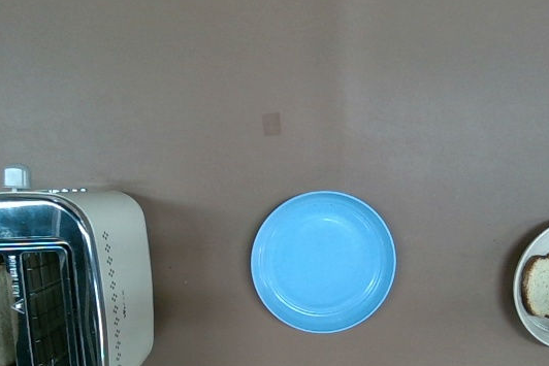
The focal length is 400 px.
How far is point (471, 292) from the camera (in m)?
0.58
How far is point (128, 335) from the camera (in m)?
0.45
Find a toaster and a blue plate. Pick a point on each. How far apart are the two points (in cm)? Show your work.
Toaster: at (70, 246), depth ≈ 37.4 cm
Blue plate: at (323, 254), depth ≈ 55.8 cm
Difference across the image ≈ 25.7 cm
Depth difference = 55.8 − 37.4 = 18.4 cm
Straight-line distance = √(difference across the image² + depth difference²) = √(25.7² + 18.4²) = 31.6 cm
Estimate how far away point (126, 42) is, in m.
0.52
